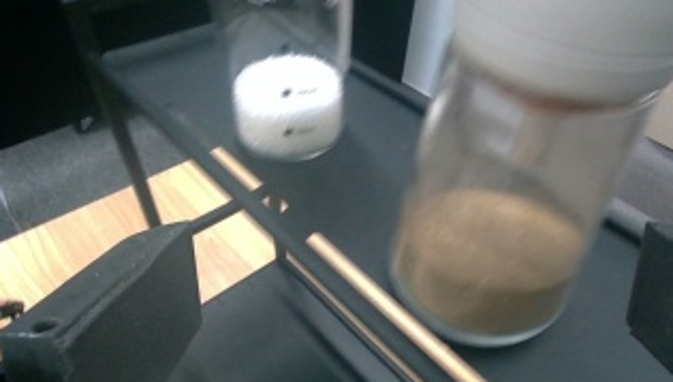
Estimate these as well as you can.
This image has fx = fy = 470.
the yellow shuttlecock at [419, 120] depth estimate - not in frame
brown jar visible - YES
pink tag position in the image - no pink tag in this image
